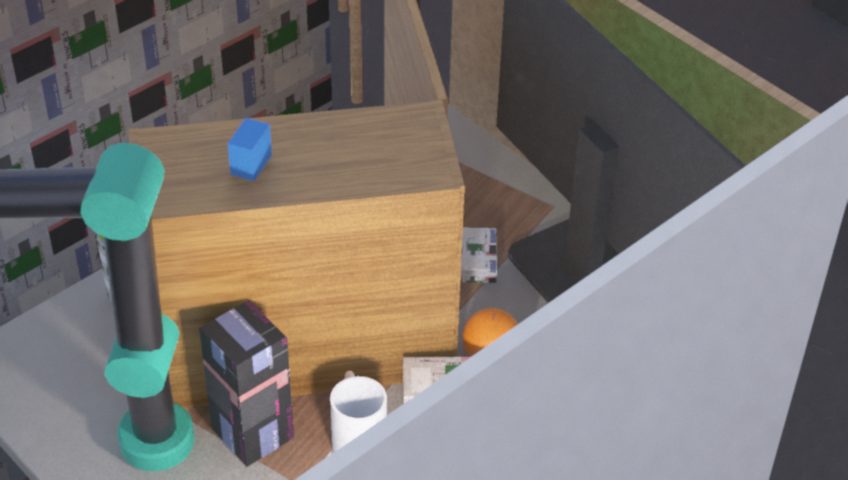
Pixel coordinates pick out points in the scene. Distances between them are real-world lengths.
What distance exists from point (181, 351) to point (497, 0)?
0.797 metres

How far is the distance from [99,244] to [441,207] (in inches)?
20.90

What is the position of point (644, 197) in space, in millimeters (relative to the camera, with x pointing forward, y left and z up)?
(2123, -292, 56)

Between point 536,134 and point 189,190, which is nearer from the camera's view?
point 189,190

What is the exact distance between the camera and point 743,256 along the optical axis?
1.906 metres

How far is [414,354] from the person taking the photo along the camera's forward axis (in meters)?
2.161

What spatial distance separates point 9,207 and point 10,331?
478 millimetres

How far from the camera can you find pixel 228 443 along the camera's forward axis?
2.110 m

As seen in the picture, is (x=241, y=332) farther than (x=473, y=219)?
No

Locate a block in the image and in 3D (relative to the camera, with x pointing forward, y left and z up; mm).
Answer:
(250, 149), at (1922, 208, 109)

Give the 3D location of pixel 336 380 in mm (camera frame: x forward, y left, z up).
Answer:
(2173, 119, -190)

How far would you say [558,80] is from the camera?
7.244ft

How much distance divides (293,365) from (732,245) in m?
0.620

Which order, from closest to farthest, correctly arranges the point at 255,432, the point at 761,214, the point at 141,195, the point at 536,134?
the point at 141,195 → the point at 761,214 → the point at 255,432 → the point at 536,134

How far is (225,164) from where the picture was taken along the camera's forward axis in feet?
6.491

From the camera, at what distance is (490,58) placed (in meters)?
2.596

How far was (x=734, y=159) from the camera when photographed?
191.3cm

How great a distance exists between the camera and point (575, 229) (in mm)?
2268

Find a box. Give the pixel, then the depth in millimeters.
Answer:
(479, 255), 2335 millimeters
